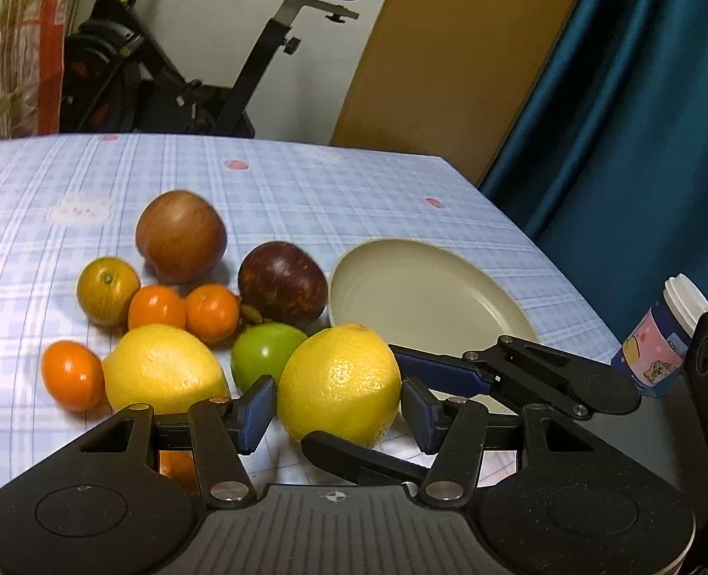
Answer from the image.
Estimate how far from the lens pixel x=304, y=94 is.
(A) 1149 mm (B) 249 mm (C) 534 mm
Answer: A
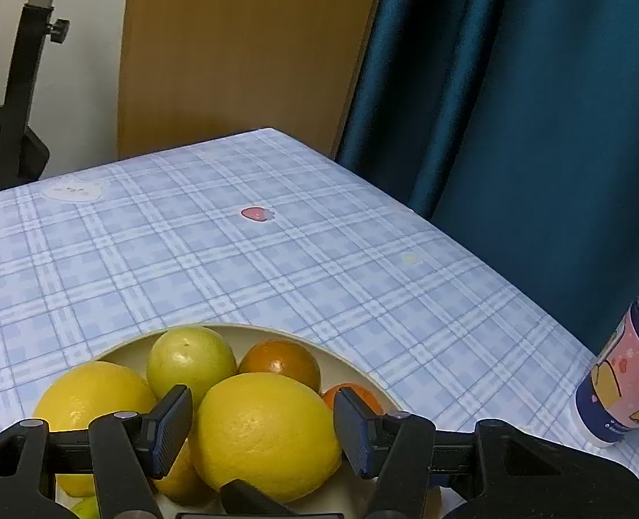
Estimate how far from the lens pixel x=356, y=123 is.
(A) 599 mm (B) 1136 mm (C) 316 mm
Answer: A
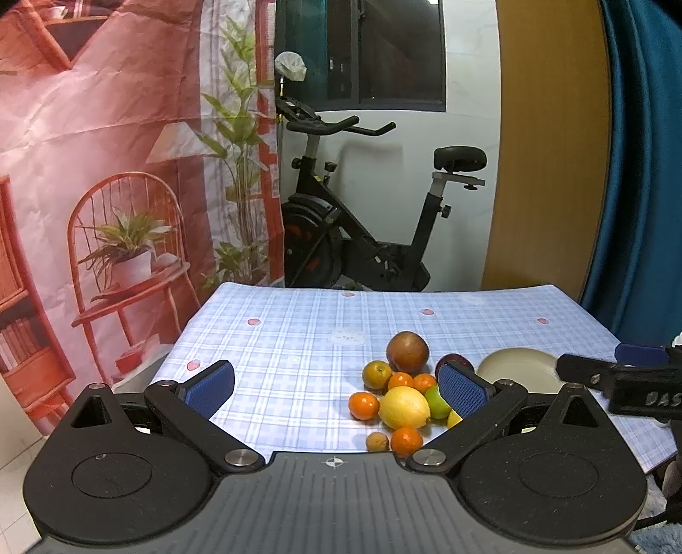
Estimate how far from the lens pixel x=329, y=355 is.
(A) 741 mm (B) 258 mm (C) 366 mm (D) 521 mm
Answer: D
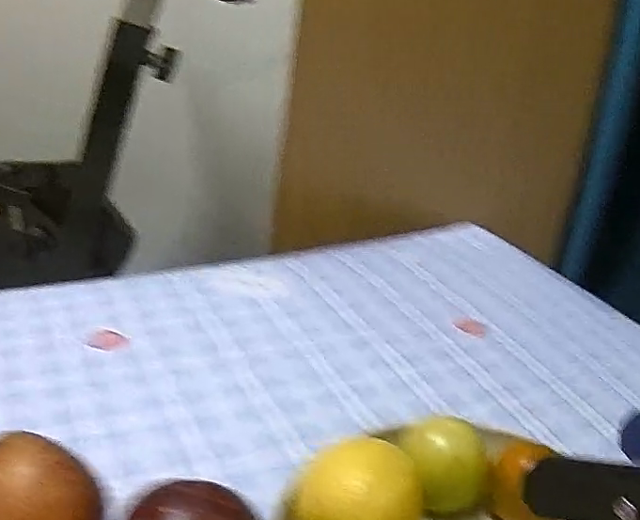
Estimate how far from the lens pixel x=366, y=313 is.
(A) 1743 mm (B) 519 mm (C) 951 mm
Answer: B
